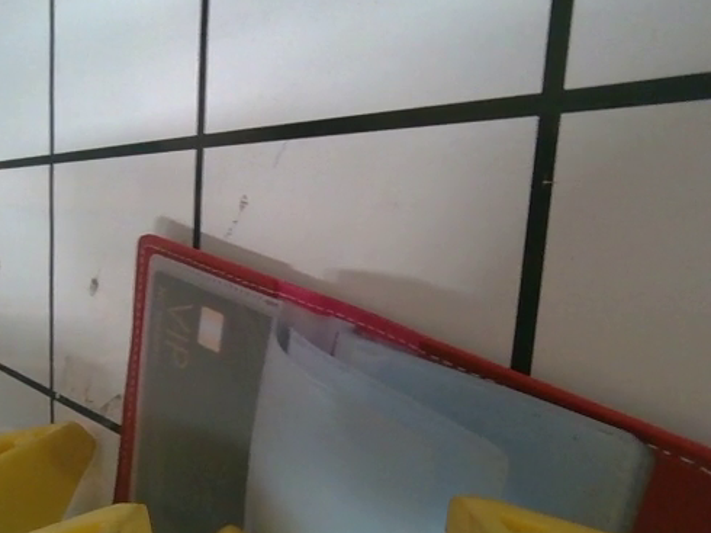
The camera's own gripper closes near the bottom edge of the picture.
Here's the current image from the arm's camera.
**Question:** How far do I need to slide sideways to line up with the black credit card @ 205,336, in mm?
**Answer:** 24 mm to the left, roughly.

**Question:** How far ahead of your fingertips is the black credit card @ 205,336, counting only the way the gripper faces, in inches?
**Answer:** 2.9 in from the fingertips.

